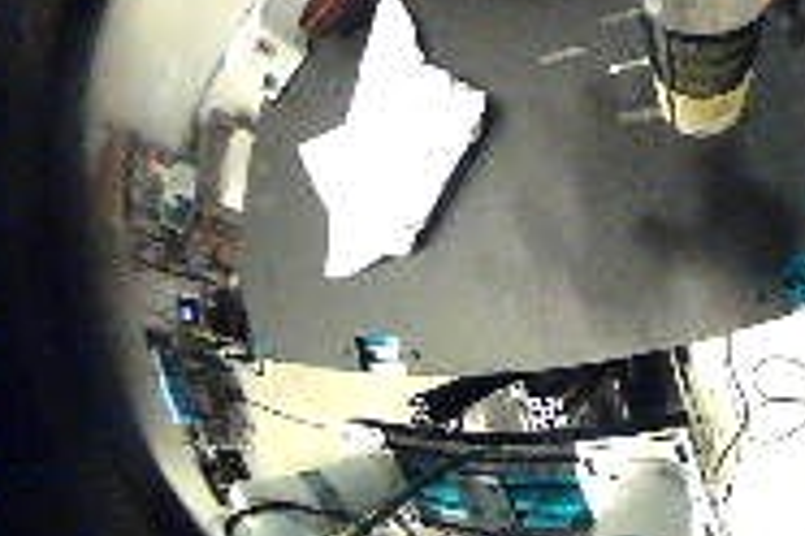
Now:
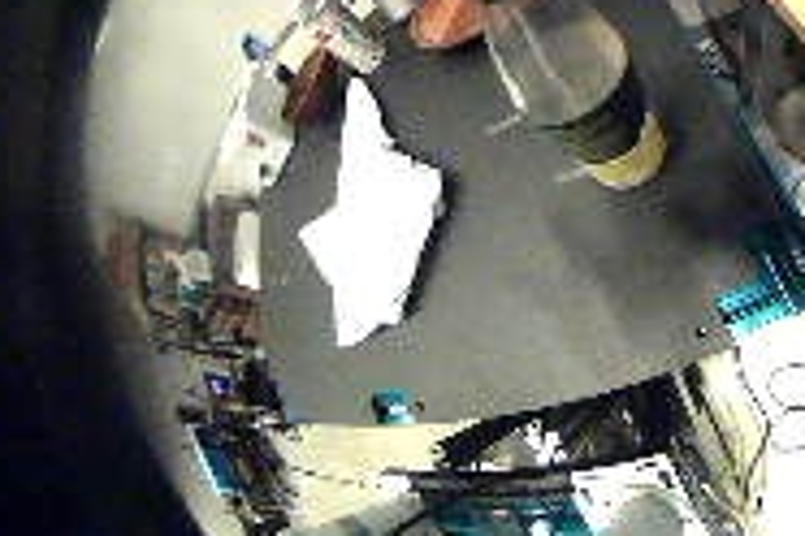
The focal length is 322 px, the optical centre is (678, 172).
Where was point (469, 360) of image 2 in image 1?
[488, 306]
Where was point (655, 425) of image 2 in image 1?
[644, 400]
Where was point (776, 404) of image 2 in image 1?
[759, 394]
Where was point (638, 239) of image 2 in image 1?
[705, 192]
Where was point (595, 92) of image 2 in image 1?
[748, 9]
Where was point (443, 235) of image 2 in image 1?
[472, 166]
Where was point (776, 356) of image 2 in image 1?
[764, 347]
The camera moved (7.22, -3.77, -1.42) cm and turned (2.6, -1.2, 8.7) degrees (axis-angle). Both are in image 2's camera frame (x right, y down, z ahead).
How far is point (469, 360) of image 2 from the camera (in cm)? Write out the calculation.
Same point in image 1: (488, 306)
Lens distortion: too large to triangulate
Depth ≈ 28.2 cm
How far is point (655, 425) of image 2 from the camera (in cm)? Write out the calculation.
Same point in image 1: (644, 400)
Lens distortion: too large to triangulate
Depth ≈ 64.5 cm
